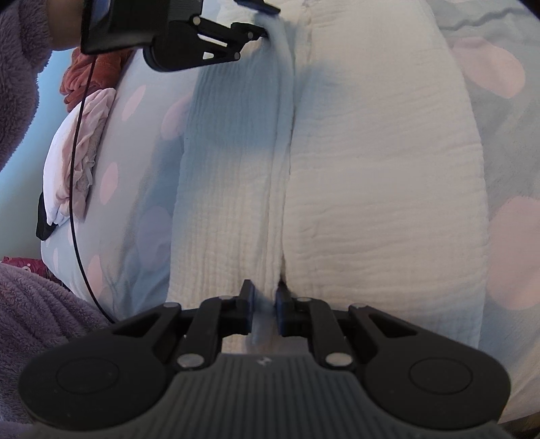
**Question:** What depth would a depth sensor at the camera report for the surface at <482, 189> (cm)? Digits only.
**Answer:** 9.2

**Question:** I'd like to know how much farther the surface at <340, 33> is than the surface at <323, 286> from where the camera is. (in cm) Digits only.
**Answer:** 2.6

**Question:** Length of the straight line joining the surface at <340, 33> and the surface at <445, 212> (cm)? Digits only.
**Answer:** 16.8

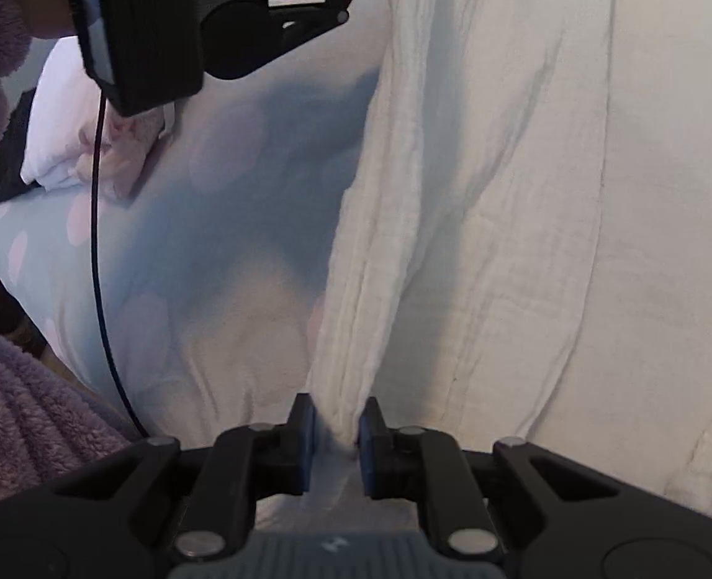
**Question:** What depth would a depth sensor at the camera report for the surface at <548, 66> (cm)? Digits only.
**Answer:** 21.4

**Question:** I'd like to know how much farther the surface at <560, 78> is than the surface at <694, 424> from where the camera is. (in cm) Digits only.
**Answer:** 7.0

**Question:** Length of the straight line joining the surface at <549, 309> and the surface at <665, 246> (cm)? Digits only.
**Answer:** 6.0

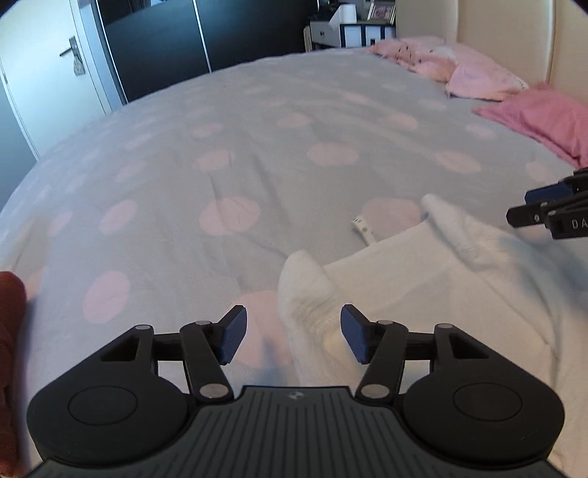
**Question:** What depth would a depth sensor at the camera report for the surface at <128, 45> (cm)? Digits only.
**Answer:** 129.3

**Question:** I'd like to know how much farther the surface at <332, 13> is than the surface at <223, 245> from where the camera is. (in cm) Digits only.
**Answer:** 90.3

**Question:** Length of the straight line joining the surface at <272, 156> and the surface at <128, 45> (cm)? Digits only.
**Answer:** 197.1

